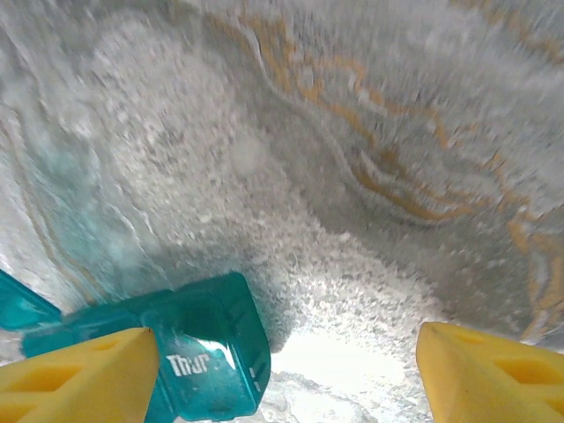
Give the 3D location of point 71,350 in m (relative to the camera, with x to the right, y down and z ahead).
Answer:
(-0.047, 0.031, 0.076)

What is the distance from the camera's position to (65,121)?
0.410 feet

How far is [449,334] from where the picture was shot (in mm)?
81

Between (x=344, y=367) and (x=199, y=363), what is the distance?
1.88 inches

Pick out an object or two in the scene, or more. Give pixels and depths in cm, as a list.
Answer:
- shifted pill box (204, 345): 10.0 cm

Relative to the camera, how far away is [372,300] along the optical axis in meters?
0.108

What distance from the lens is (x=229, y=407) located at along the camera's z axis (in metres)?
0.103

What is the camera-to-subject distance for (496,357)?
0.230 ft

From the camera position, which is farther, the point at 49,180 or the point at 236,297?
the point at 49,180

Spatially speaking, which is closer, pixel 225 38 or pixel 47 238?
pixel 225 38

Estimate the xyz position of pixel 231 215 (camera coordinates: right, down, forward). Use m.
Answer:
(-0.017, 0.001, 0.115)

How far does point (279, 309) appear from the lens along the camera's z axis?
117 mm

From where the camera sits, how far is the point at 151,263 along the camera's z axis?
127 millimetres

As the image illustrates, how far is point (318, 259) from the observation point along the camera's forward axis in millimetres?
110

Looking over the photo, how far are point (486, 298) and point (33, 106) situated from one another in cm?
16.8

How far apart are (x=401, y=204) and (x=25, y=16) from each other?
0.144 meters

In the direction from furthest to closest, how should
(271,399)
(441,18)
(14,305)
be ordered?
1. (14,305)
2. (271,399)
3. (441,18)
